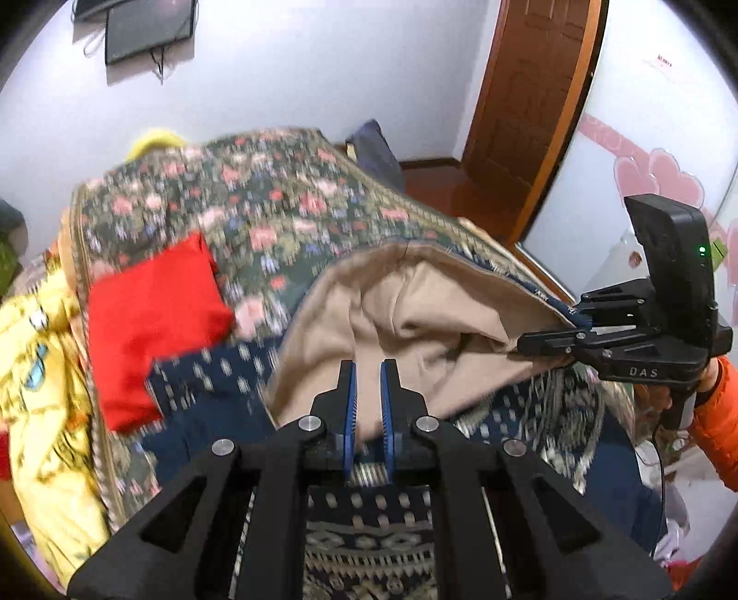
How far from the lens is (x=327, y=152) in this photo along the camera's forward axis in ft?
2.19

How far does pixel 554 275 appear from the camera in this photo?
1.16 metres

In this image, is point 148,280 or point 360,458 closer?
point 360,458

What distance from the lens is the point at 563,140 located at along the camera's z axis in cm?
81.6

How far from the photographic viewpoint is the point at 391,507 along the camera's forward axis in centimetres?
17.1

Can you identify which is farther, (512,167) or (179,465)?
(512,167)

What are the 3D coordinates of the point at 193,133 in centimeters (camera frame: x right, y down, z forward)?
(-80.7, -75.3, 95.4)

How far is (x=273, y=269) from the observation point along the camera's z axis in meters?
0.35

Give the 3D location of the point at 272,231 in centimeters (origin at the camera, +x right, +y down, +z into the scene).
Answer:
(-14.3, -9.8, 39.5)

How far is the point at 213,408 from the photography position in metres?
0.23

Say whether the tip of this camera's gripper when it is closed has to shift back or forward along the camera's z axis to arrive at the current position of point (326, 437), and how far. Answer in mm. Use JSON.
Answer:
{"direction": "back", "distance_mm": 56}

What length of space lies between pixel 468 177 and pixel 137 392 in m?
2.34

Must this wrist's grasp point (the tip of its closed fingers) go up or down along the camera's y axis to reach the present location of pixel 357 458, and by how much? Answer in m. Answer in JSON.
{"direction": "down", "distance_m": 0.094}

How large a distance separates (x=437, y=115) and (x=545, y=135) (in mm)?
776

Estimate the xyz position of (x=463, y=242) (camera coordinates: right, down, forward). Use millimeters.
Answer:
(159, -93, 455)

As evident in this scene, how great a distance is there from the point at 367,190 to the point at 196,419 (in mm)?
544

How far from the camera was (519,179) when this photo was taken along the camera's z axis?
5.492 ft

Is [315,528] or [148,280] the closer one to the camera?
[315,528]

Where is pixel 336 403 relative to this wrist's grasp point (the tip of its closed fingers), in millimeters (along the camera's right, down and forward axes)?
(-10, 0, -42)

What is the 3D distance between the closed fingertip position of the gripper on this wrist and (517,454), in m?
0.08

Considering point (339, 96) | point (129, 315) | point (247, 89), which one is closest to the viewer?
point (129, 315)

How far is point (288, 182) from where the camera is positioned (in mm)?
502

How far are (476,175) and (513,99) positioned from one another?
2.346 ft

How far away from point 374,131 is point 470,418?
5.038ft

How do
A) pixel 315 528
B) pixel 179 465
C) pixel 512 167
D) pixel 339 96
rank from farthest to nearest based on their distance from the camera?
1. pixel 512 167
2. pixel 339 96
3. pixel 179 465
4. pixel 315 528

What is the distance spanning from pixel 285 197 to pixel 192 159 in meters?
0.29

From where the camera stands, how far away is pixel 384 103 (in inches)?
55.57
